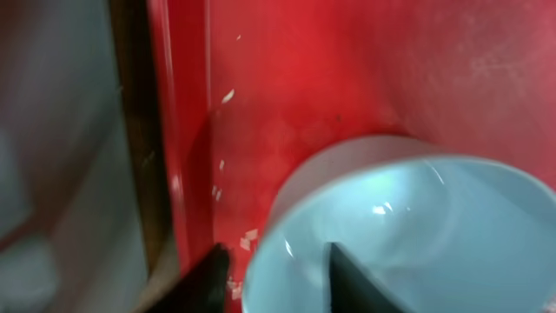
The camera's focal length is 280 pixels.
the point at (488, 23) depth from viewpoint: 0.11m.
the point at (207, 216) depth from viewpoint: 0.14m.
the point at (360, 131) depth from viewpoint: 0.13m.
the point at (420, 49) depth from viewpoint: 0.11m.
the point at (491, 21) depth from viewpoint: 0.11m.
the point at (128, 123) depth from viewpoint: 0.12m.
